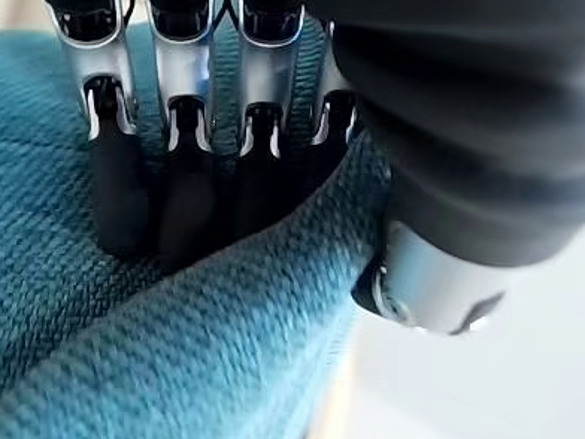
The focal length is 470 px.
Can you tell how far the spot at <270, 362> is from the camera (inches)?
3.2 in.
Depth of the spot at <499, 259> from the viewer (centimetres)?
7.8 cm.
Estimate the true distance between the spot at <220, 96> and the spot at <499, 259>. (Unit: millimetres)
86 mm.
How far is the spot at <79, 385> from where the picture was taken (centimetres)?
7.3 cm.
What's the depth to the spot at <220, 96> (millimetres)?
130 mm.
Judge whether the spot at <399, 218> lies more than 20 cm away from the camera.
No.
